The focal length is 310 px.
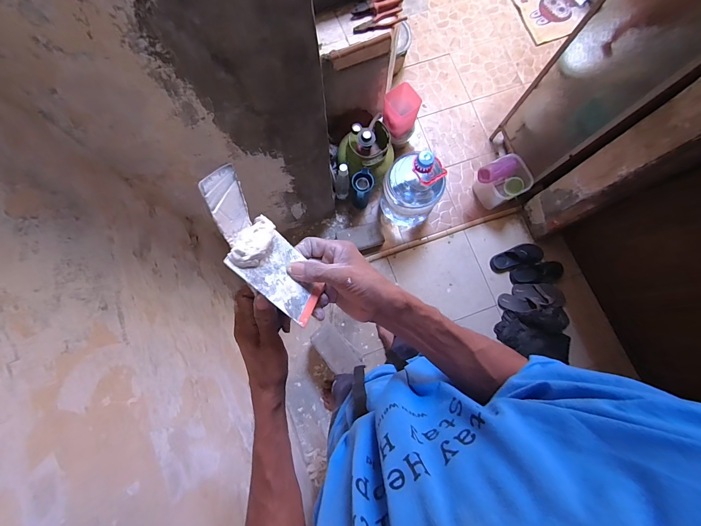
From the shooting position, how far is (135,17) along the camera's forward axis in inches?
17.18

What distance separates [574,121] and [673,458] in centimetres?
128.8

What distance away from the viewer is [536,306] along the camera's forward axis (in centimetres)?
144.7

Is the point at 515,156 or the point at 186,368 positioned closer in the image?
the point at 186,368

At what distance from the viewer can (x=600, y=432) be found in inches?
8.72

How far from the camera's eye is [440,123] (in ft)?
5.445

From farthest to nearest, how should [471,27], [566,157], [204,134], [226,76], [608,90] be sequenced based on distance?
[471,27]
[566,157]
[608,90]
[204,134]
[226,76]

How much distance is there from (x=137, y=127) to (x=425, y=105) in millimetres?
1415

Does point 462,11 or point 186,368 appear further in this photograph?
point 462,11

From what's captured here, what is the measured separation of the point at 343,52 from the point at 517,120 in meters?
0.819

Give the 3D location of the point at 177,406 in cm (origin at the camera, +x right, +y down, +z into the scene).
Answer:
(-35.7, 29.7, 64.9)

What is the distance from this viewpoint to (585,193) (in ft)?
3.848

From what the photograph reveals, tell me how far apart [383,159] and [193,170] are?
0.819 meters

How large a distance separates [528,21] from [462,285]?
5.312 ft

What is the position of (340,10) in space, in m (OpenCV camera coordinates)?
(-0.036, -0.917, 1.145)

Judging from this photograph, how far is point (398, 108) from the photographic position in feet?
4.588

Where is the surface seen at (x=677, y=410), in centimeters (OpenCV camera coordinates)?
(22.7, 10.2, 21.8)

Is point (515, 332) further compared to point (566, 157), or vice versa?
point (515, 332)

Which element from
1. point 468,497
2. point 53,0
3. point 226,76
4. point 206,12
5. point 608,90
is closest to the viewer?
point 468,497

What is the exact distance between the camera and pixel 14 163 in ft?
1.476

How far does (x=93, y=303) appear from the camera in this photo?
1.705ft

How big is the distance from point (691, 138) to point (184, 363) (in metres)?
1.384

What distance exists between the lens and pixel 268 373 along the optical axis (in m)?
0.347
